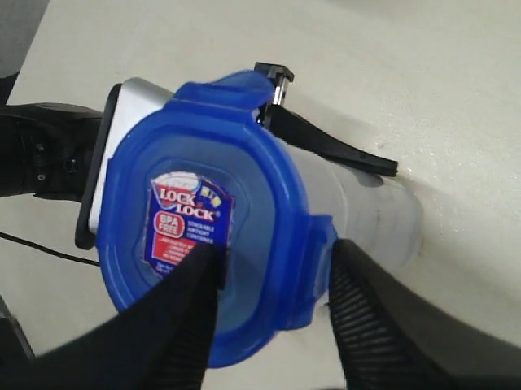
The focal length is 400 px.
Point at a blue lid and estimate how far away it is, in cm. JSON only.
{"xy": [198, 174], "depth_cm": 12.3}
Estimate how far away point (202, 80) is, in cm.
35.1
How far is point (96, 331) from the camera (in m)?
0.070
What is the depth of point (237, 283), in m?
0.115
